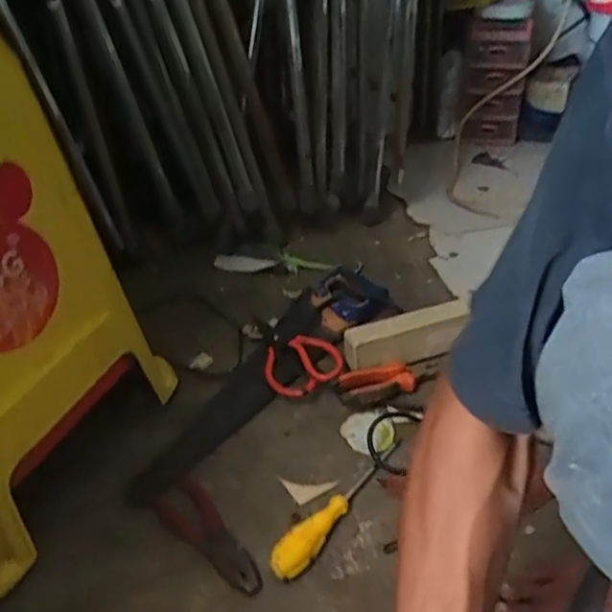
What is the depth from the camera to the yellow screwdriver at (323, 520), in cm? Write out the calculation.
Edge pixels: (374, 465), (275, 576)
True size parallel to the image plane ≈ 15.9 cm
Apparent size = √((374 - 275)² + (576 - 465)²) = 149 px
Focal length ≈ 620 px
Distance from the camera = focal length · true size / apparent size = 620 · 15.9 / 149 = 66.2 cm
